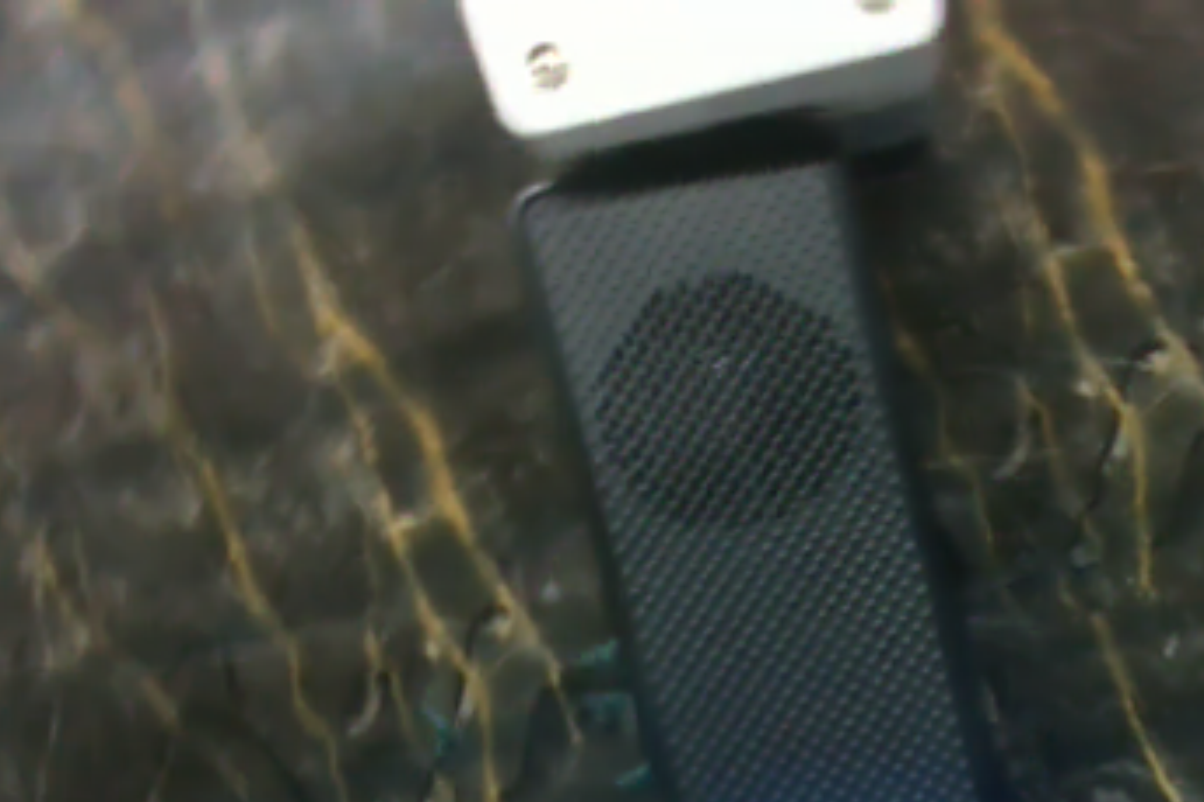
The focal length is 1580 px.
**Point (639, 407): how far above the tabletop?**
Relative to the tabletop, the height of point (639, 407) is 5.8 cm.

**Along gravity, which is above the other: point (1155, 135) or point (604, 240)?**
The one that's higher is point (604, 240).

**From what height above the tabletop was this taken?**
The camera is 32.1 cm above the tabletop.

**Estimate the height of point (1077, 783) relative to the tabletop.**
Relative to the tabletop, the height of point (1077, 783) is 0.0 cm.

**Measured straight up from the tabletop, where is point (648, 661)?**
Point (648, 661) is 5.7 cm above the tabletop.

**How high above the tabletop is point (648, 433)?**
Measured up from the tabletop, point (648, 433) is at 5.8 cm.

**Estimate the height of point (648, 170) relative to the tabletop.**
Measured up from the tabletop, point (648, 170) is at 5.7 cm.

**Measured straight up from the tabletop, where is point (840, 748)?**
Point (840, 748) is 5.6 cm above the tabletop.

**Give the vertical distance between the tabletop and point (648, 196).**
Point (648, 196) is 5.7 cm above the tabletop.

